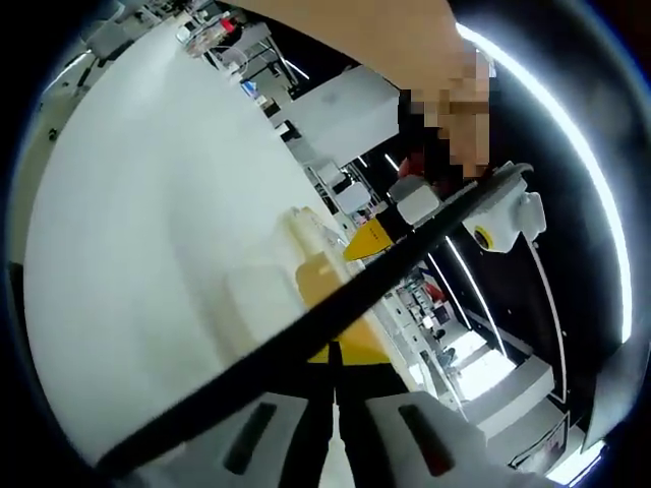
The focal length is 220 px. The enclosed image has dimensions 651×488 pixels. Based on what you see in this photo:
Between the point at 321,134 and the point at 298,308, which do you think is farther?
the point at 321,134

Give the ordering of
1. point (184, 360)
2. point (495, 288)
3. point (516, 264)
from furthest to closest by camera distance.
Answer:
1. point (495, 288)
2. point (516, 264)
3. point (184, 360)

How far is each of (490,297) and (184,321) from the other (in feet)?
16.823

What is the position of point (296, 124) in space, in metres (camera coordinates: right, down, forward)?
(-0.622, -1.853, 2.796)

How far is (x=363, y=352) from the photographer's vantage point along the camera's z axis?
95 mm

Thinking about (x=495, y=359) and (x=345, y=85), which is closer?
(x=345, y=85)

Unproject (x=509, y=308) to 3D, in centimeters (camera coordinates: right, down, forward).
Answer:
(351.2, 124.5, 324.5)

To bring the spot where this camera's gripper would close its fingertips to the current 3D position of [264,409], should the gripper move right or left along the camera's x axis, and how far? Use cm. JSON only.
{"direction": "left", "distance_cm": 3.4}

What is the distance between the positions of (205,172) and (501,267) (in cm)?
422.7

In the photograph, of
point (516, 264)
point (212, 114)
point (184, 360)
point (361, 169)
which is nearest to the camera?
point (184, 360)

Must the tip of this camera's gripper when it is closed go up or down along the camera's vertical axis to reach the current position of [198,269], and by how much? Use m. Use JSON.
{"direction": "up", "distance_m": 0.039}

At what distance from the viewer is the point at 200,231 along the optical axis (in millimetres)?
156

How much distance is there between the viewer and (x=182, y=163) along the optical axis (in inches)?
6.70

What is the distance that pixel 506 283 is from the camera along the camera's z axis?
3.086 metres

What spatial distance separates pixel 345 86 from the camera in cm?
272.3

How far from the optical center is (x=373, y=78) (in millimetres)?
2638

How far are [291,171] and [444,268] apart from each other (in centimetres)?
464.9

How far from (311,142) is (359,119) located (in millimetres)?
785

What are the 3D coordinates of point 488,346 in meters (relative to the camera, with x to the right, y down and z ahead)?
(3.840, 2.505, 4.054)

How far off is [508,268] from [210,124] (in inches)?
163.86

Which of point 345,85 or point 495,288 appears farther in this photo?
point 495,288

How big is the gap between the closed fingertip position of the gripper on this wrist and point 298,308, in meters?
0.128

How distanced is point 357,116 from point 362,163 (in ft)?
8.271

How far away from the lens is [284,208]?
1.411ft

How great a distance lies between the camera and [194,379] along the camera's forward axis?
78 millimetres

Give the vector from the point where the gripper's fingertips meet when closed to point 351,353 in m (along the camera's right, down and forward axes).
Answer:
(-0.005, -0.005, -0.033)

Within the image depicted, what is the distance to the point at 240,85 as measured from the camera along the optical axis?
3.638 feet
